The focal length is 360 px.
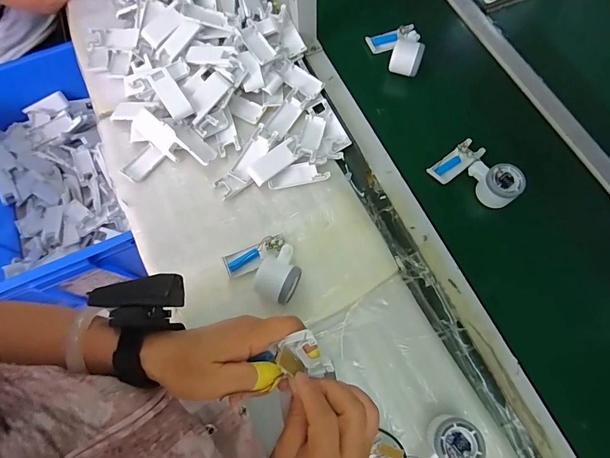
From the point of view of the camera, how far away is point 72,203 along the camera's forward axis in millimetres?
851

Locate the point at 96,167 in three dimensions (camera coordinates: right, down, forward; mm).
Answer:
(-496, -146, 869)

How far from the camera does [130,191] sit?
617mm

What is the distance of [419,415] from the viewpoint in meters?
0.497

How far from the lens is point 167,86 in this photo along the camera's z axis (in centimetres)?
63.7

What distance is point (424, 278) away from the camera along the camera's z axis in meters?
0.566

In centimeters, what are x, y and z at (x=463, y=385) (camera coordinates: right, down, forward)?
(22.3, 22.0, 51.0)

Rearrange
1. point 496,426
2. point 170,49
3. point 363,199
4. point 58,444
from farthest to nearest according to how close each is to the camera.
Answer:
point 170,49 > point 363,199 > point 496,426 > point 58,444

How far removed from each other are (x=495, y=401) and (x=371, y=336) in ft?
0.607

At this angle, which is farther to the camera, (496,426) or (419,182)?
(419,182)

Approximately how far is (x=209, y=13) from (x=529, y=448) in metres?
0.875

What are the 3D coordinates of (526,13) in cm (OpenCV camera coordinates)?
(48.4, -47.0, 78.9)

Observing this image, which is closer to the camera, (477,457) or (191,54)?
(477,457)

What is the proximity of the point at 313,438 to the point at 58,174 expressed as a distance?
92.9cm

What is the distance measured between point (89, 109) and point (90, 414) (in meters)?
0.893

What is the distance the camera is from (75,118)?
876 mm

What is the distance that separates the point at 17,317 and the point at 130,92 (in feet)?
1.608

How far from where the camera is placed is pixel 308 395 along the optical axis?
0.273 metres

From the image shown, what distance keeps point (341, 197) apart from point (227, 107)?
26.3 cm

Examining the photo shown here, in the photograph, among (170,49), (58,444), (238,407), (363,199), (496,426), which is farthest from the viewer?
(170,49)

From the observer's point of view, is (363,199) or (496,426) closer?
(496,426)

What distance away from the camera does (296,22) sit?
702 mm

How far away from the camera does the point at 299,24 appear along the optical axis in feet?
2.301
